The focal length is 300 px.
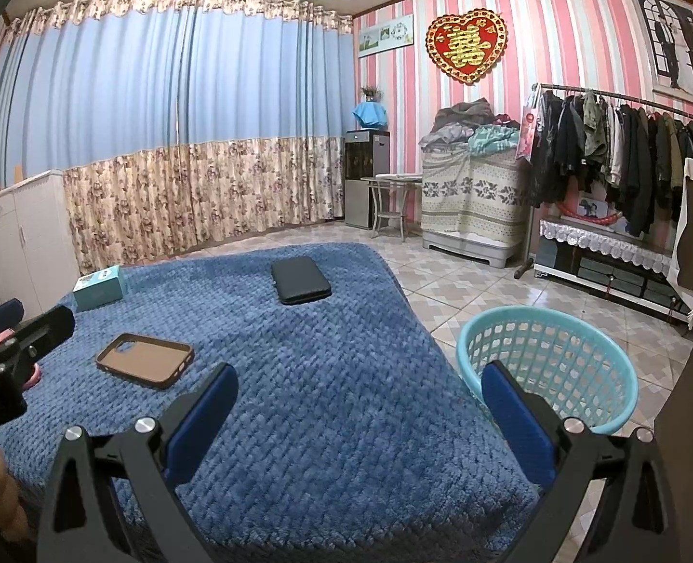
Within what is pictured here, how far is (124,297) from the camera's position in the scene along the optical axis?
18.03 inches

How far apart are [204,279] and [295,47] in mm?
2982

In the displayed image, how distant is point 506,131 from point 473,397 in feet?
6.803

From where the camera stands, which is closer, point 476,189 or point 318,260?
point 318,260

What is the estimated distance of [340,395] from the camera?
0.269 meters

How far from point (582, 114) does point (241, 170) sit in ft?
9.077

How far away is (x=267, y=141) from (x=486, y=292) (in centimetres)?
232.3

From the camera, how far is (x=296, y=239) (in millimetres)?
2713

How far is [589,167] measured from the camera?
4.246 feet

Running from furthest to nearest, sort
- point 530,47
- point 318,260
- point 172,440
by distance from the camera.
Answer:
1. point 530,47
2. point 318,260
3. point 172,440

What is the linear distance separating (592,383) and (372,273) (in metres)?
0.419

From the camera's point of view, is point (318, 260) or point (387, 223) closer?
point (318, 260)

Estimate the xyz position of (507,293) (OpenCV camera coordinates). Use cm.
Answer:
(94.1, 7.6, 156.6)

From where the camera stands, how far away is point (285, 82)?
2415 millimetres

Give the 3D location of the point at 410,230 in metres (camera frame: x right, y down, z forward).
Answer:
(0.620, -0.496, 2.803)

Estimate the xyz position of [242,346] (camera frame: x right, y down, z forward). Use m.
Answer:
(-0.128, 0.080, 0.344)

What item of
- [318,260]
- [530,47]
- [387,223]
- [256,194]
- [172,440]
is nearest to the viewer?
[172,440]

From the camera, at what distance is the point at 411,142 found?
2.686 meters

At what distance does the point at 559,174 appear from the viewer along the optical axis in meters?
1.482

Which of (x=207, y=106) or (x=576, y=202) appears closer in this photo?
(x=576, y=202)

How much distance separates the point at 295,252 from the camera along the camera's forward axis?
621mm

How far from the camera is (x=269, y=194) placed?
278.6 centimetres

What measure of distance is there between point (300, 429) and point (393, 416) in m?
0.081
